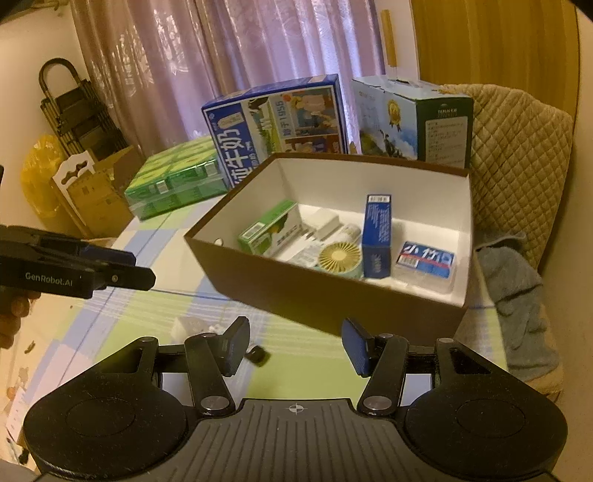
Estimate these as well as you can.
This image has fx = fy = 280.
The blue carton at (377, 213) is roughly 3.8 centimeters across.
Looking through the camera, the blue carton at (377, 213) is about 38.4 centimeters away.
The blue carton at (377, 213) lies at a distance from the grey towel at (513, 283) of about 44.3 centimeters.
